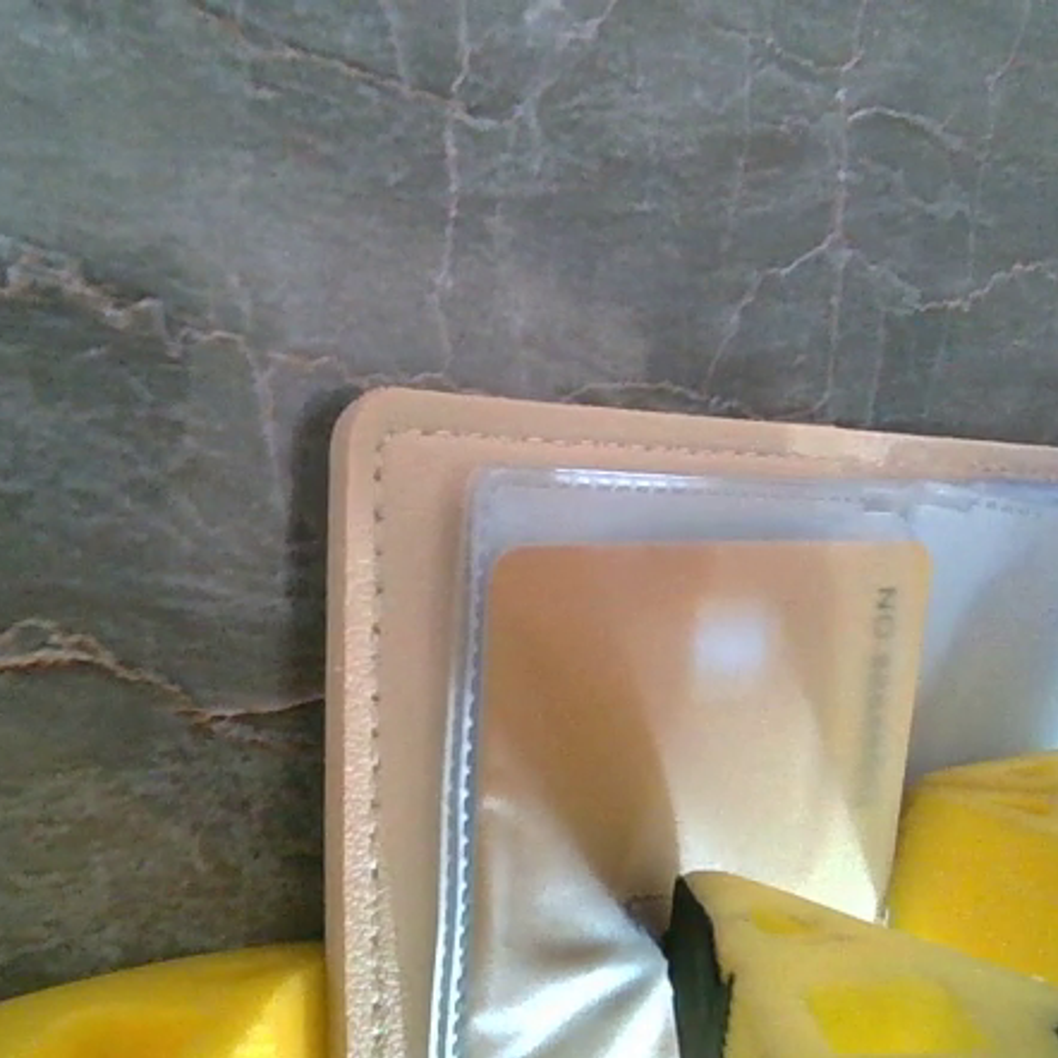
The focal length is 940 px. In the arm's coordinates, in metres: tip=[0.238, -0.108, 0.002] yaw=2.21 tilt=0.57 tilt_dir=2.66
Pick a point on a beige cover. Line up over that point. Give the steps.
Beige cover: at (408, 448)
Where the gripper would land: (512, 925)
Gap right in the image ≈ -0.010 m
Gap up in the image ≈ 0.047 m
Image right, in the arm's axes = (cos(yaw), sin(yaw)) = (cos(2.21), sin(2.21)) = (-0.597, 0.803)
Image up, in the arm's axes = (-sin(yaw), cos(yaw)) = (-0.803, -0.597)
Move = gap right · image right + gap up · image up = -0.010 · (-0.597, 0.803) + 0.047 · (-0.803, -0.597) = (-0.032, -0.036) m
Goal = tip + move = (0.238, -0.108) + (-0.032, -0.036) = (0.206, -0.144) m
Distance to move = √((-0.032)² + (-0.036)²) = 0.048 m
Lined up to begin with (within 0.02 m)? 0.048 ≥ 0.02, so no
